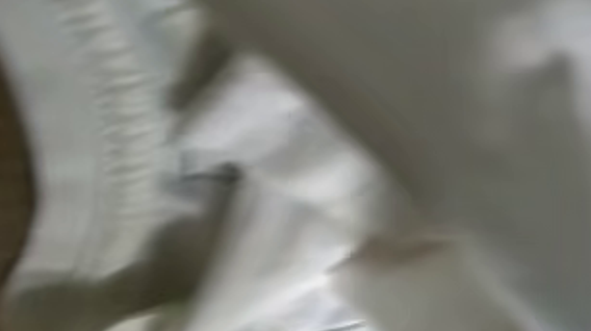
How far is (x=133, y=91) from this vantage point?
128 mm

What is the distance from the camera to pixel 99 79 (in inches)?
4.91

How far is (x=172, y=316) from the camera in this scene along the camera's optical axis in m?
0.16

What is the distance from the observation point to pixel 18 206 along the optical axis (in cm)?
14.6

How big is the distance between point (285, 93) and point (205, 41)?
0.056 ft

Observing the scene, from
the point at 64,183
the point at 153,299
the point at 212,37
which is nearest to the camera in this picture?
the point at 212,37

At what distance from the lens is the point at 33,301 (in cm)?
16.3

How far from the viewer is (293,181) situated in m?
0.14

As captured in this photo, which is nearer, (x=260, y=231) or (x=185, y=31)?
(x=185, y=31)

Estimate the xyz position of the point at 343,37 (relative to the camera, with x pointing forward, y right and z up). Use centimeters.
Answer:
(10.7, 0.8, 2.2)

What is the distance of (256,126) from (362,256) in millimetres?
46

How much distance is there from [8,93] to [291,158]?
2.06 inches

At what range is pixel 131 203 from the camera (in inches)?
5.78

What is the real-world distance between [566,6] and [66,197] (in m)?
0.11

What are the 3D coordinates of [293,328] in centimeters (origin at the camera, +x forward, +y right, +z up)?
(17.5, 0.0, -4.5)

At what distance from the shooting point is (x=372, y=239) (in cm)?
14.8

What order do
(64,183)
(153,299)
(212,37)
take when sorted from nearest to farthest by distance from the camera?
(212,37)
(64,183)
(153,299)

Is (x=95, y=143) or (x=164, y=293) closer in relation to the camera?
(x=95, y=143)

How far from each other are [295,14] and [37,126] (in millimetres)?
57

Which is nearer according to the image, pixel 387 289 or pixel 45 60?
pixel 45 60

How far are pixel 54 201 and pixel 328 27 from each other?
0.07 m

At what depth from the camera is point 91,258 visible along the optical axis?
0.519 feet

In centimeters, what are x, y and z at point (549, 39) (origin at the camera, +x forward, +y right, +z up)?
(11.6, 5.0, 2.5)
